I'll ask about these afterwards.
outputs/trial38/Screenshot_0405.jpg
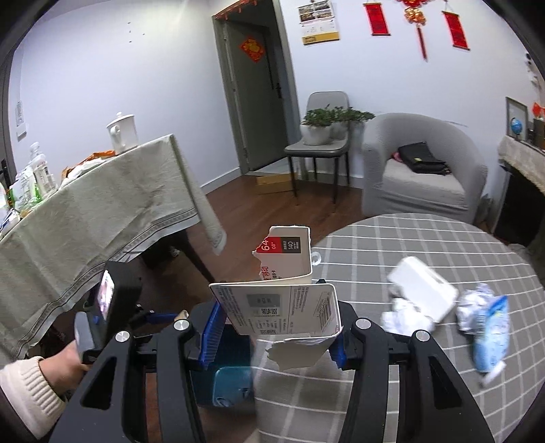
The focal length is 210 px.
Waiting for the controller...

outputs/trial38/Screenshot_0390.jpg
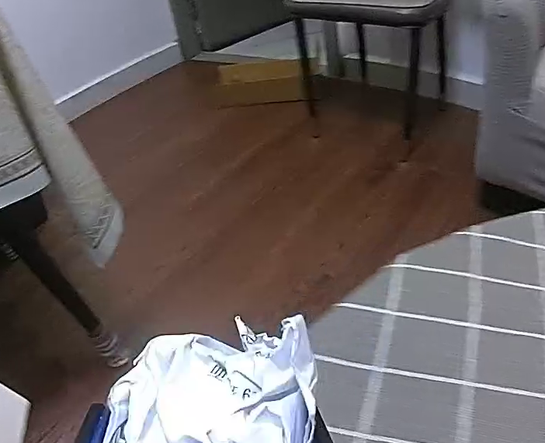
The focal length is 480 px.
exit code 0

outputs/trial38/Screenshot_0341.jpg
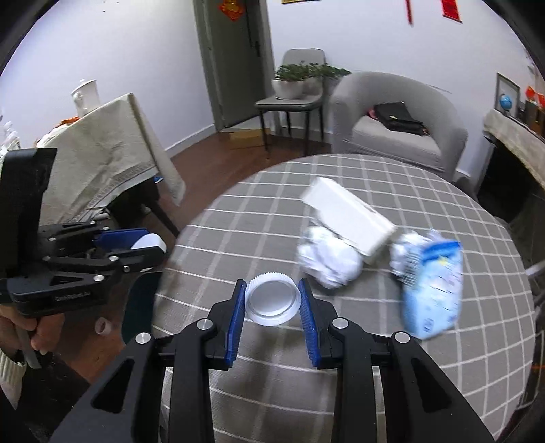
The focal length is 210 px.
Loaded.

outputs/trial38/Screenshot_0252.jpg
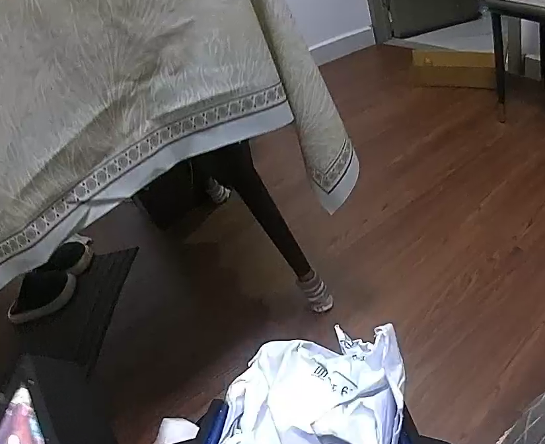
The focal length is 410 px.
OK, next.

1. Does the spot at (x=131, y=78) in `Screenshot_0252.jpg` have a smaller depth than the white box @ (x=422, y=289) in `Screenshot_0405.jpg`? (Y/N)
N.
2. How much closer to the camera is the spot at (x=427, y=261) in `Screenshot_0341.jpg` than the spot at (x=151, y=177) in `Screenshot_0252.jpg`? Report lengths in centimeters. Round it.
31 cm.
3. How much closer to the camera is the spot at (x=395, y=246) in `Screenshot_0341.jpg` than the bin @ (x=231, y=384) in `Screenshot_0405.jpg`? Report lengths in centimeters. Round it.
39 cm.
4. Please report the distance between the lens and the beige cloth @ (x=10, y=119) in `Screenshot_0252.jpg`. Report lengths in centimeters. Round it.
33 cm.
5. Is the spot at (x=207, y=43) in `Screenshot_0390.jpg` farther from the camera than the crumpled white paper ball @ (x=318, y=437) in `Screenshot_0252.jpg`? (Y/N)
Y.
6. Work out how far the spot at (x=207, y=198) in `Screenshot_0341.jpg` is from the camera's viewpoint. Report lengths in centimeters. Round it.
121 cm.
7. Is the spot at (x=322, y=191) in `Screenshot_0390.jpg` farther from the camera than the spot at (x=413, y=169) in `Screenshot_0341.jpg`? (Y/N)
Y.
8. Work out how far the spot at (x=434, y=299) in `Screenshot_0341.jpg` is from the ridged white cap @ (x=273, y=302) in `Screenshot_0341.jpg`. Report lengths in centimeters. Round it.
12 cm.
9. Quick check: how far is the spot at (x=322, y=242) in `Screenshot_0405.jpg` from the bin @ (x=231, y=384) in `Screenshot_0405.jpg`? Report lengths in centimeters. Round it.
60 cm.
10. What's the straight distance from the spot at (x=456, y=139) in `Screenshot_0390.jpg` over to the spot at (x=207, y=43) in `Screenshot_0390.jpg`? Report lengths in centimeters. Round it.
143 cm.
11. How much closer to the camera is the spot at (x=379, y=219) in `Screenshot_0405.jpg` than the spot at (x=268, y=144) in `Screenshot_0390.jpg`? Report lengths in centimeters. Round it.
109 cm.
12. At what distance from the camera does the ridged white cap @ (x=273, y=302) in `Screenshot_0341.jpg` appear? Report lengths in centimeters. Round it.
12 cm.
